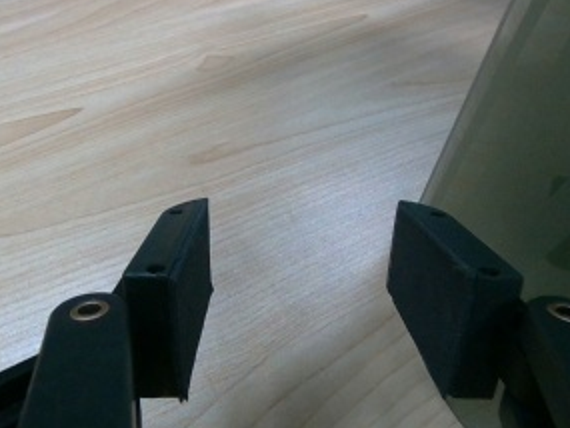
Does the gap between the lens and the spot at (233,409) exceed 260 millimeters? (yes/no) No.
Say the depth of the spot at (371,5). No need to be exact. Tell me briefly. Estimated at 276 millimeters.
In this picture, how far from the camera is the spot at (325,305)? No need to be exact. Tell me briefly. Estimated at 165 millimeters.
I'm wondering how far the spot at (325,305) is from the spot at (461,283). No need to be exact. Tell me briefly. About 92 millimeters.
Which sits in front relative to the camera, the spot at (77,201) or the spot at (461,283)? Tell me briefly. The spot at (461,283) is closer to the camera.
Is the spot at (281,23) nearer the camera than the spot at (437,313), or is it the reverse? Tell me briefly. Looks like the spot at (437,313).
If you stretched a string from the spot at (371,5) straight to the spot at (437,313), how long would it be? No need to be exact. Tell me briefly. Best guess: 244 millimeters.
